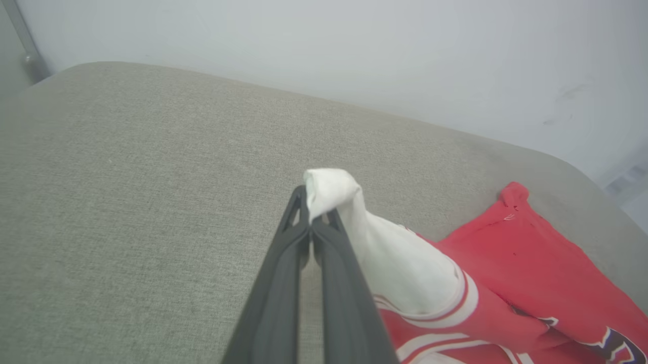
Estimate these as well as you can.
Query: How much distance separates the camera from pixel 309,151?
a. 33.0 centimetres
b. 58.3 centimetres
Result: a. 33.0 centimetres
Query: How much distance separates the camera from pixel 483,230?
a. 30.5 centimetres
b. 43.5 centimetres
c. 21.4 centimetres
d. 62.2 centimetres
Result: a. 30.5 centimetres
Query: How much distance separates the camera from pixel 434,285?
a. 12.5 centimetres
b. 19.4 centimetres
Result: a. 12.5 centimetres
